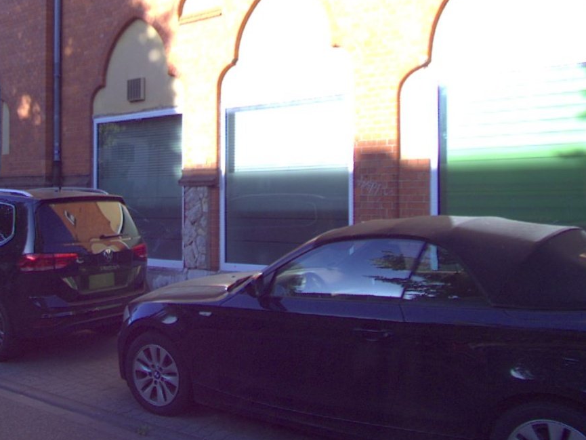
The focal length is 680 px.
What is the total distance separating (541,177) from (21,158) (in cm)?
1986

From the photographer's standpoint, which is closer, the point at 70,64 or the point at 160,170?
the point at 70,64

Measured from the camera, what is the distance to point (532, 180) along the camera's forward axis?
2682 cm

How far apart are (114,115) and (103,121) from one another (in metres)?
0.30

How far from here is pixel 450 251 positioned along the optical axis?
380 centimetres

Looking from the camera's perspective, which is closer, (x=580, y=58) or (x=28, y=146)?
(x=580, y=58)

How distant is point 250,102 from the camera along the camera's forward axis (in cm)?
905

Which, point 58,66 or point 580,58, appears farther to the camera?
point 58,66

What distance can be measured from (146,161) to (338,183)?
23359 mm

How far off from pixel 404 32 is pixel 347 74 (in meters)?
0.82

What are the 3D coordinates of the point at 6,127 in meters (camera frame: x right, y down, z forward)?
(-5.23, -1.65, 11.68)

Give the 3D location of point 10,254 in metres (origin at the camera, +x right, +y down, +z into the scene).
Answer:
(-2.60, 0.32, 5.93)

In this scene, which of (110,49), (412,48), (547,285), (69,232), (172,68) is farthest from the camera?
(110,49)

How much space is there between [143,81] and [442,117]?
15.1ft

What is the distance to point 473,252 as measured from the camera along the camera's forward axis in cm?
374

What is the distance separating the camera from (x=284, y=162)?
33.7m

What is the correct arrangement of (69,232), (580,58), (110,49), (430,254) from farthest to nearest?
(110,49) → (580,58) → (69,232) → (430,254)

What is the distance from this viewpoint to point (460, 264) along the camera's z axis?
152 inches

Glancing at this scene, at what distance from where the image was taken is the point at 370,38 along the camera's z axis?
803 cm

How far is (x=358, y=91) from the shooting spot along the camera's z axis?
26.7ft

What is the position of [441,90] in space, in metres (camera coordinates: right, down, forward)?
(1.59, -1.39, 7.73)

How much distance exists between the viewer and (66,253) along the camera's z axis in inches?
242

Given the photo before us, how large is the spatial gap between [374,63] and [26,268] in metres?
4.51
